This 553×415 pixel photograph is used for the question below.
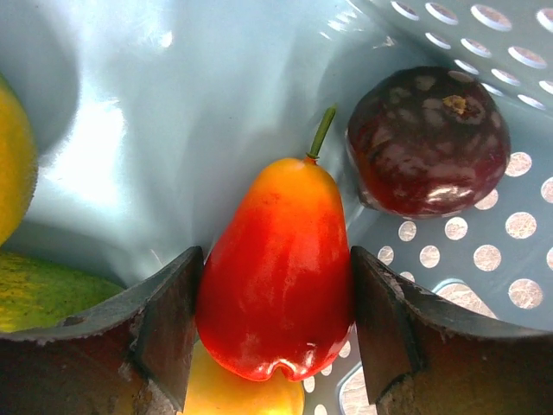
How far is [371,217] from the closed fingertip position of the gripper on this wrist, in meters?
0.045

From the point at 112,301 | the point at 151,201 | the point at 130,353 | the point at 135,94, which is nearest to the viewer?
the point at 130,353

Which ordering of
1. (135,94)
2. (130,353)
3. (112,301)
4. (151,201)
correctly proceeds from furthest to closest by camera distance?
1. (151,201)
2. (135,94)
3. (112,301)
4. (130,353)

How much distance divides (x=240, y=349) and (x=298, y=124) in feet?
0.258

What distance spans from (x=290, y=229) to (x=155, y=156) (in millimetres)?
56

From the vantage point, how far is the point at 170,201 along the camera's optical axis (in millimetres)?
131

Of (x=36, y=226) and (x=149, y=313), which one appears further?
(x=36, y=226)

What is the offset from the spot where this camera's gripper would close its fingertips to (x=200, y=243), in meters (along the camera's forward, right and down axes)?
(-0.004, -0.033, -0.004)

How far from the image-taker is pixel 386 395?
80mm

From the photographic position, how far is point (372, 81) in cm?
12.2

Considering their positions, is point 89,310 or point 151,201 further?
point 151,201

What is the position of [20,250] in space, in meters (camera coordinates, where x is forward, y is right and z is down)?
(0.126, -0.099, 0.016)

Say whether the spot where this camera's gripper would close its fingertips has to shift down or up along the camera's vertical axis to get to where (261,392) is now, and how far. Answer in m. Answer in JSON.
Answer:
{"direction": "down", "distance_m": 0.050}

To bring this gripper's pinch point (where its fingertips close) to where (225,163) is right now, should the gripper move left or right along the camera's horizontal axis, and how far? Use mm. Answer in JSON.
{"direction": "left", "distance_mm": 19}

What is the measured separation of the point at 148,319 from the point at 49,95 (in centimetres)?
7.6

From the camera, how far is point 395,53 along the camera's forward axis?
118mm

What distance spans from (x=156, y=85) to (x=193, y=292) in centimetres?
6.6

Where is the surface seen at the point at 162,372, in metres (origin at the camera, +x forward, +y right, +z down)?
(0.077, -0.028, 0.038)

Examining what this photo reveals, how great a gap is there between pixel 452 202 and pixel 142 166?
105mm

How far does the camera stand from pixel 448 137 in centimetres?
9.8

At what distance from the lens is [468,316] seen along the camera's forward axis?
7.2 centimetres

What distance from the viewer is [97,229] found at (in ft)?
0.425

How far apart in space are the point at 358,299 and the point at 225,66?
0.085 m

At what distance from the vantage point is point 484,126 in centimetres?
9.8

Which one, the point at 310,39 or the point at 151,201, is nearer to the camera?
the point at 310,39

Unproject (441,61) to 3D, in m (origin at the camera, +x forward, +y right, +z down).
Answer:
(0.114, 0.054, -0.050)

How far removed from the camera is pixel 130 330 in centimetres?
6.5
